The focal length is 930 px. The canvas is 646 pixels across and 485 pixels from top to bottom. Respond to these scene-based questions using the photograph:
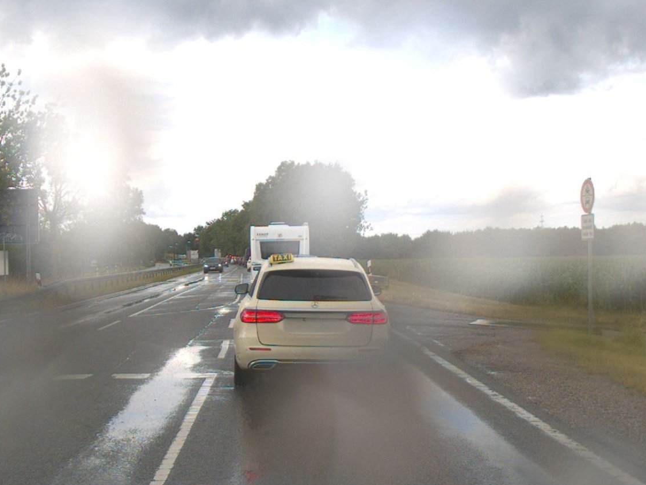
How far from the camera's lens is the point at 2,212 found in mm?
43506

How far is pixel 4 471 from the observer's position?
6.65m

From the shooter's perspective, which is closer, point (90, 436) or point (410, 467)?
point (410, 467)

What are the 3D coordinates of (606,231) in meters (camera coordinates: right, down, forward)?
(5.02, -0.17, 16.71)

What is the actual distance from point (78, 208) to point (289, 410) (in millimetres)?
52564

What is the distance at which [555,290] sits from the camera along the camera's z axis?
1365 inches

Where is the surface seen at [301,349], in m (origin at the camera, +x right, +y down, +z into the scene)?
(-0.23, 1.10, 10.00)

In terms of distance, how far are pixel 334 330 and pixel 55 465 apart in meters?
3.87

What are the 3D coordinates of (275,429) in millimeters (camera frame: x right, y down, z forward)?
(-509, 1901, 9905)

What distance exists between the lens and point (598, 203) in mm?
16955

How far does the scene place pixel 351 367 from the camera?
9946 millimetres

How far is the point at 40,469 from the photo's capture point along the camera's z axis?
268 inches

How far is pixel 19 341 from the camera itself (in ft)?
58.4

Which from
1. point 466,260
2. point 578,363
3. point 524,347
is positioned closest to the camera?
point 578,363

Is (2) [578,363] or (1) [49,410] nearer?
(1) [49,410]

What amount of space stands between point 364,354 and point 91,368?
4.76 m

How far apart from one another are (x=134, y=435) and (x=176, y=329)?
453 inches

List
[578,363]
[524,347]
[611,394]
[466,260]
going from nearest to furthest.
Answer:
[611,394] → [578,363] → [524,347] → [466,260]

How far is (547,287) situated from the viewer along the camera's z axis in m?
36.3

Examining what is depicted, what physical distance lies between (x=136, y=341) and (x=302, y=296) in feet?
25.3

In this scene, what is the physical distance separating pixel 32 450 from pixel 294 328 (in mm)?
3230

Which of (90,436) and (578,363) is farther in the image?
(578,363)

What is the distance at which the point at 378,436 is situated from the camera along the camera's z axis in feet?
26.3
